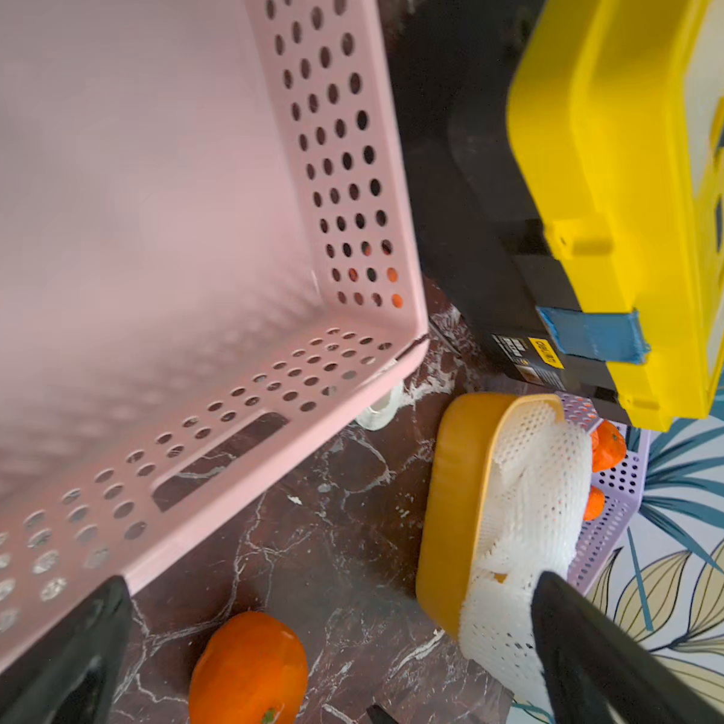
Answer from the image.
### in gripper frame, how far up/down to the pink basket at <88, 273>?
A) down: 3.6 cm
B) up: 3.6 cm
B)

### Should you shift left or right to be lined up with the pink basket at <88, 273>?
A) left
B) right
A)

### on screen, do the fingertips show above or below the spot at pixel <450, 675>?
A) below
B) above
B)

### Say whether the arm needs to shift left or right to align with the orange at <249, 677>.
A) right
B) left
B)

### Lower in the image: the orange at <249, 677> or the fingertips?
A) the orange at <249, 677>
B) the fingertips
A)

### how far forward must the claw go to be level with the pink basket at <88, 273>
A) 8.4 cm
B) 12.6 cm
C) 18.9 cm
B)

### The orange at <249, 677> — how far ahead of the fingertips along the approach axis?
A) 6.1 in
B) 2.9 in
B)

